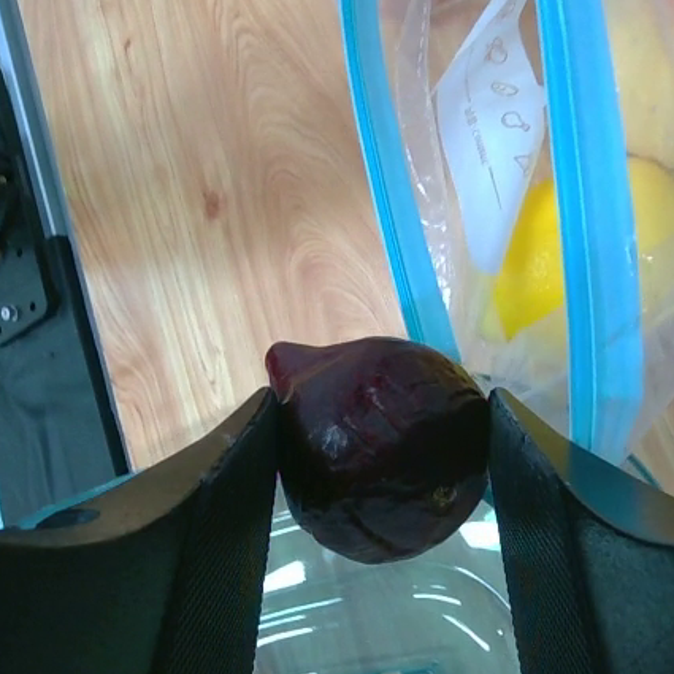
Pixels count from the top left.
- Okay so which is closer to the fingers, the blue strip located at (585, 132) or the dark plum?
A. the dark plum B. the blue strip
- A. the dark plum
